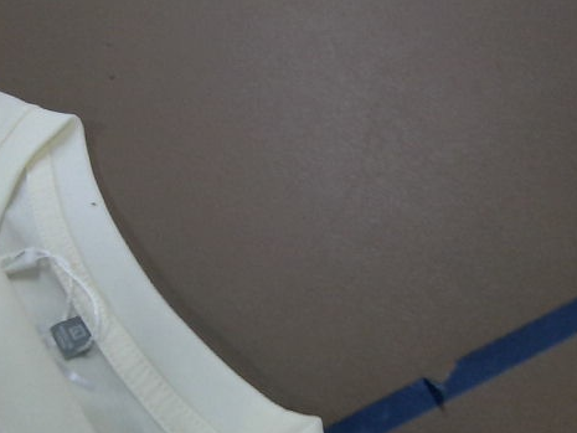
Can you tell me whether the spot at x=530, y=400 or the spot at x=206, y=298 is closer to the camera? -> The spot at x=530, y=400.
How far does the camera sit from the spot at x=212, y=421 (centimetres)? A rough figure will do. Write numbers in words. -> Nineteen centimetres.
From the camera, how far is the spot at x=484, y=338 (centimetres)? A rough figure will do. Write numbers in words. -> Nineteen centimetres.
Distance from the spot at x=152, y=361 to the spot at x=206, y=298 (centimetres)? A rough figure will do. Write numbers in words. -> Three centimetres.
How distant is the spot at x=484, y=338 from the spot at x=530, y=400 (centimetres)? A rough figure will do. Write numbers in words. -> Two centimetres.
